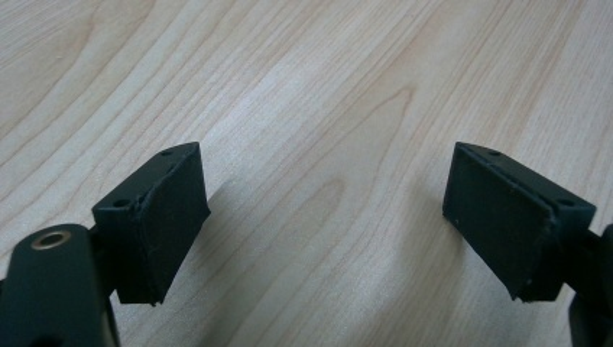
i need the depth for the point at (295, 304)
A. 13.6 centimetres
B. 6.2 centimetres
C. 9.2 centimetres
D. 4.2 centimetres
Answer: C.
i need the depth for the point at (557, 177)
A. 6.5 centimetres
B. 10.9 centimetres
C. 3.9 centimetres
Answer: B.
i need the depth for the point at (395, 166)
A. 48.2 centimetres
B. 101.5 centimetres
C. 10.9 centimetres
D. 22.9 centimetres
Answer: C.
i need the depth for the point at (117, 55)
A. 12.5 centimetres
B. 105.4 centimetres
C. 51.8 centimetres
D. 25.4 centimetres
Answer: A.
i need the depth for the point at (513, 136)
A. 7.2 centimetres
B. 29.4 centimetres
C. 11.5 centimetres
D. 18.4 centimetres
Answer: C.
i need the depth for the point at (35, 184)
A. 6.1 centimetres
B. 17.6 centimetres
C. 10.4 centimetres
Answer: C.
